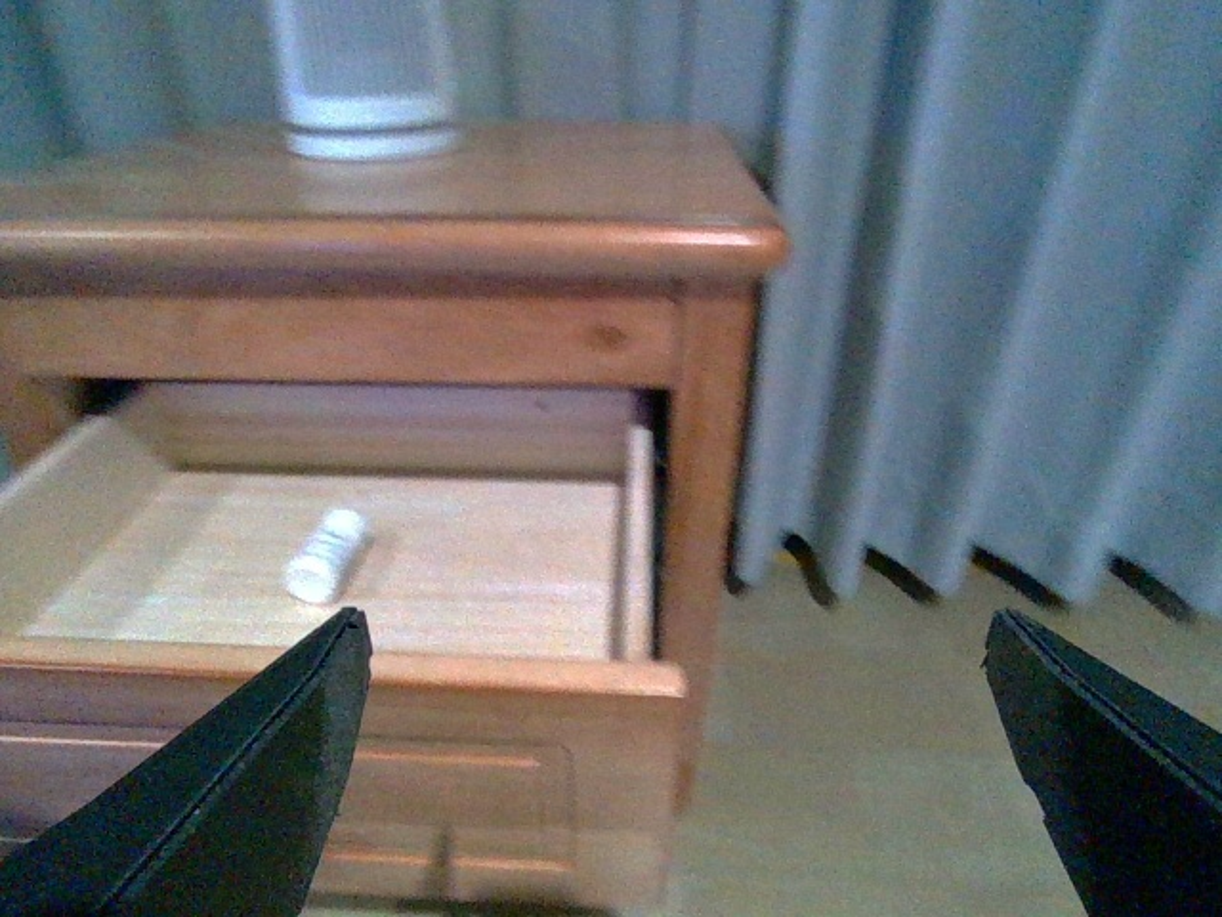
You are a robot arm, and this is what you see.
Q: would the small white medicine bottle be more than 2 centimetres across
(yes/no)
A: yes
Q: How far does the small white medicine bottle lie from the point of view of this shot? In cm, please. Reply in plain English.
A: From where the picture was taken, the small white medicine bottle is about 44.5 centimetres away.
